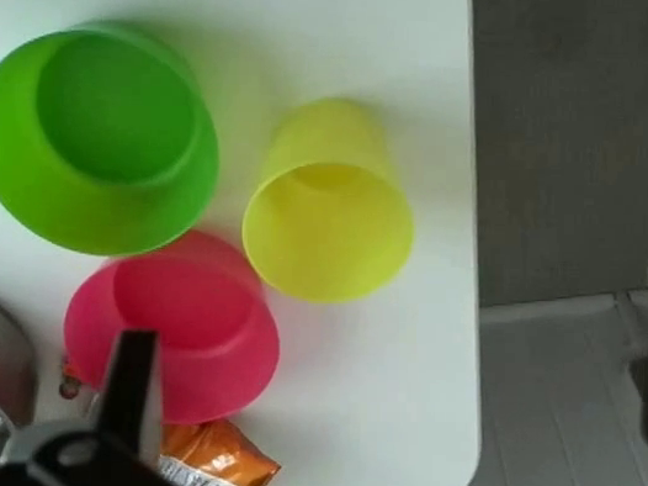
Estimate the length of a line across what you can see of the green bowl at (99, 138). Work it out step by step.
Real span ≈ 11.5 cm
Edge pixels: (66, 29), (123, 254)
Span in the image = sqrt((123 - 66)^2 + (254 - 29)^2) = 232 px
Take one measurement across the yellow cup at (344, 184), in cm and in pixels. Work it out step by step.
Real span ≈ 9.7 cm
Edge pixels: (303, 298), (370, 116)
Span in the image = sqrt((370 - 303)^2 + (298 - 116)^2) = 194 px
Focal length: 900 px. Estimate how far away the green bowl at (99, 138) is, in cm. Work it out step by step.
Depth = focal length * real span / span in the image = 900 * 11.5 / 232 = 44.6 cm
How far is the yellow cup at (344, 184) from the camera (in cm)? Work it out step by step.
Depth = focal length * real span / span in the image = 900 * 9.7 / 194 = 45.0 cm
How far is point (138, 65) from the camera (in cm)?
45.3
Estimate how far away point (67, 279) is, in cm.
53.1
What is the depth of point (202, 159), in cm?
45.9
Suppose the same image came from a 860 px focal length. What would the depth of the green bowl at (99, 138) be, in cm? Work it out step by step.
Depth = focal length * real span / span in the image = 860 * 11.5 / 232 = 42.6 cm
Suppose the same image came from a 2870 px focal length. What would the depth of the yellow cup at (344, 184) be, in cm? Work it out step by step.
Depth = focal length * real span / span in the image = 2870 * 9.7 / 194 = 143.5 cm
